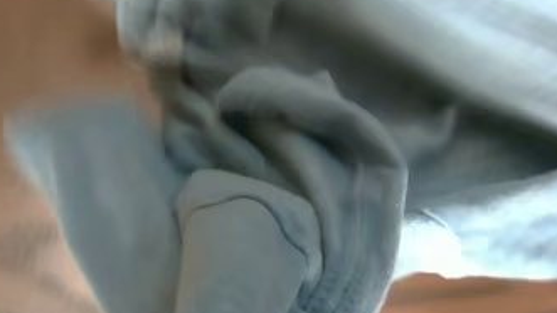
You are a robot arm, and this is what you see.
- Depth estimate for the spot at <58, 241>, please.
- That's 29.8 cm.
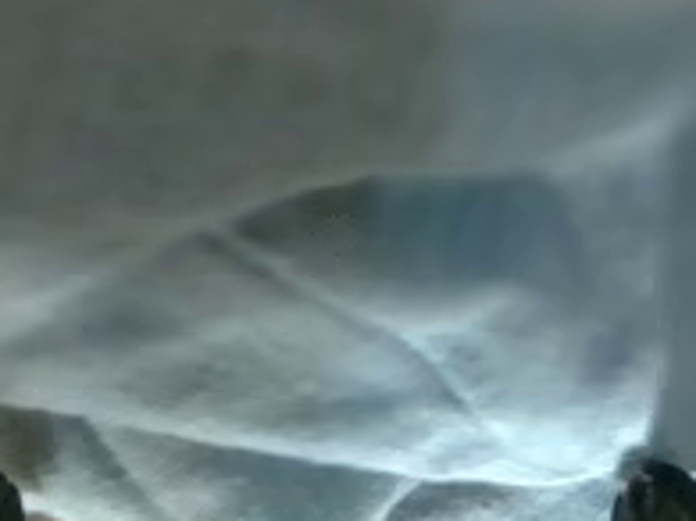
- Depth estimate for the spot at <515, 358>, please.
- That's 9.3 cm.
